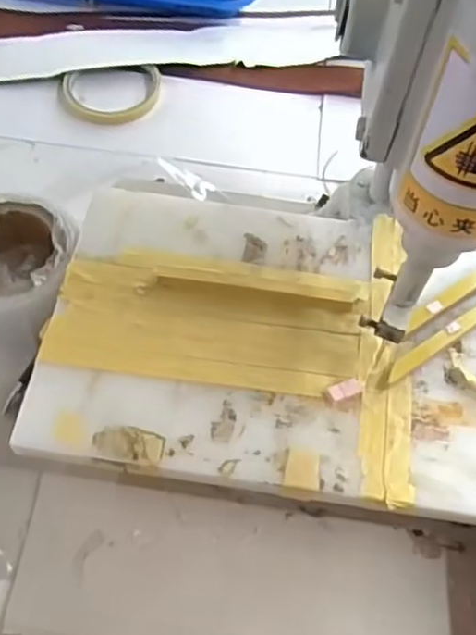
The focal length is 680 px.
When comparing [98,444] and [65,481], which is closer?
[98,444]

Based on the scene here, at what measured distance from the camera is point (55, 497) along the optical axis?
441 mm

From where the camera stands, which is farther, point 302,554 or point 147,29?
point 147,29

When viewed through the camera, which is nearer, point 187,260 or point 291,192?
point 187,260

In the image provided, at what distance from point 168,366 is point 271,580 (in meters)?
0.146

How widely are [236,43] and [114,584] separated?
49.2cm

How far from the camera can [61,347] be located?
0.428 metres

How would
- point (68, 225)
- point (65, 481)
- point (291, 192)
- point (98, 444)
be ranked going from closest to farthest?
point (98, 444) → point (65, 481) → point (68, 225) → point (291, 192)

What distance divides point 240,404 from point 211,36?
1.322 feet

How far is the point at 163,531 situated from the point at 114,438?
0.254ft

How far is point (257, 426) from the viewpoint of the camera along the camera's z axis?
0.408 metres

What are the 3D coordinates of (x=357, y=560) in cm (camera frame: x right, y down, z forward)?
(7.6, 15.4, 43.0)

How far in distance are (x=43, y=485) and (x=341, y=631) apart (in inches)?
8.16

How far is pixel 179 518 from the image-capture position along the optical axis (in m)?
0.439

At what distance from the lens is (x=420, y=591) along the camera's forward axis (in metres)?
0.425

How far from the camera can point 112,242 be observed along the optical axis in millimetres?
467

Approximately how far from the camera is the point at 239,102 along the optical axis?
61.9 cm

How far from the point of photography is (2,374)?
1.554 feet

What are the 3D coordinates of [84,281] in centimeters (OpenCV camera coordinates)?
(-10.2, -2.4, 45.1)

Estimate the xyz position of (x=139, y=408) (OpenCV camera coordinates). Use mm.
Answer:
(-60, 55, 412)

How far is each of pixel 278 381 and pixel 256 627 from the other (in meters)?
0.146

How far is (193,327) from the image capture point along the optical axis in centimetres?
43.8

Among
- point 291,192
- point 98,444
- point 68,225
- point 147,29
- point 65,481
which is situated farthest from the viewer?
point 147,29
